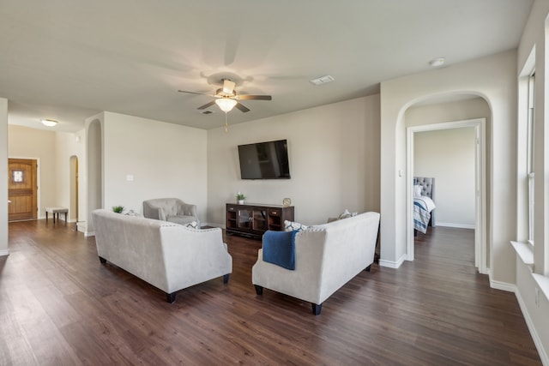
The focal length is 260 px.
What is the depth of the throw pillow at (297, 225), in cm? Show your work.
Edges: (284, 226), (308, 226)
True span ~ 25.3 cm
Span in the image = 308 - 284 = 24 px
Depth = focal length * true span / span in the image = 260 * 25.3 / 24 = 274.1 cm
